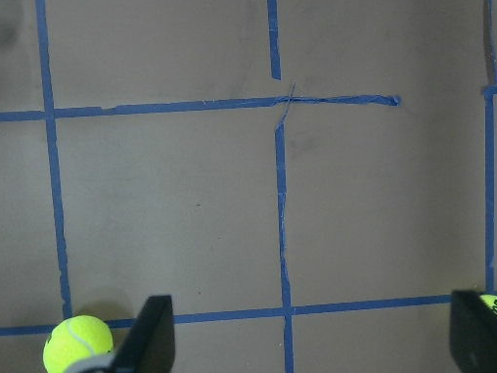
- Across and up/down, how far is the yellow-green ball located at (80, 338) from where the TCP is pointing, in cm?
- Left: 20.9 centimetres / down: 17.1 centimetres
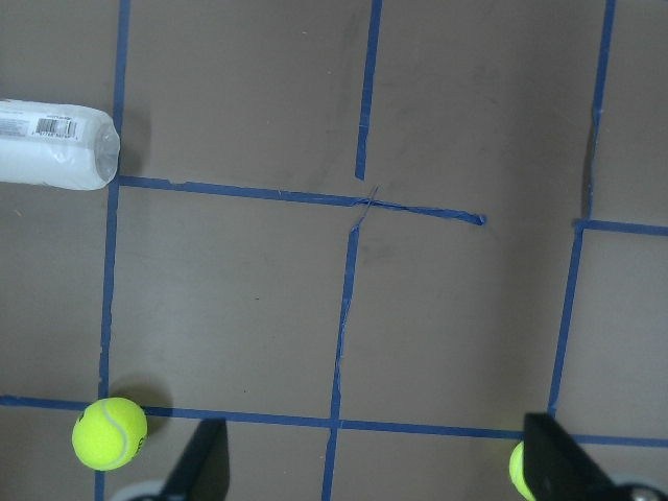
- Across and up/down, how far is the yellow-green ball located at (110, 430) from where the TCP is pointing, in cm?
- Left: 22.6 centimetres / down: 13.9 centimetres
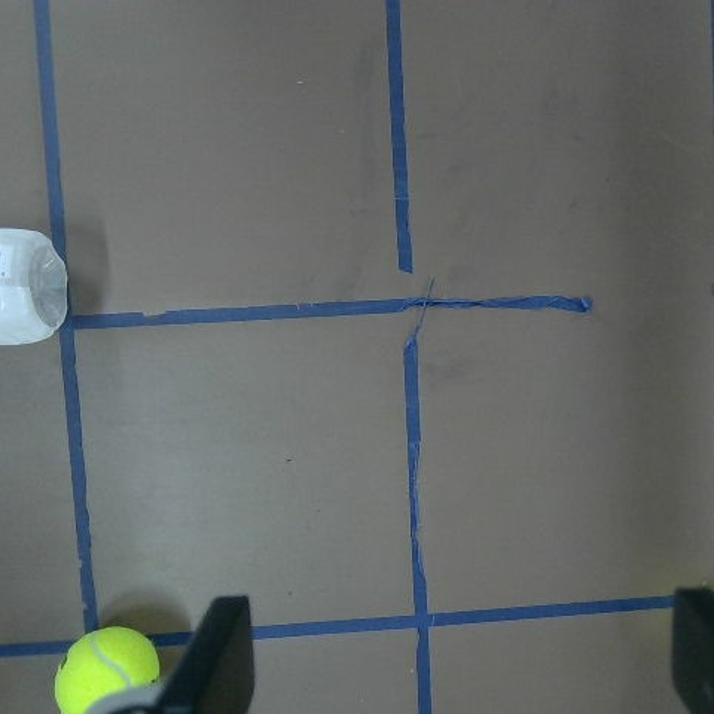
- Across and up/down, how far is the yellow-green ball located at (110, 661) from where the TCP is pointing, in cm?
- Left: 21.1 centimetres / down: 17.4 centimetres
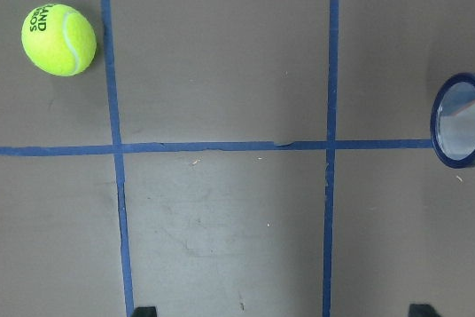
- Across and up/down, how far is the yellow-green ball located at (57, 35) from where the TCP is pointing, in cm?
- Left: 20.1 centimetres / up: 15.2 centimetres
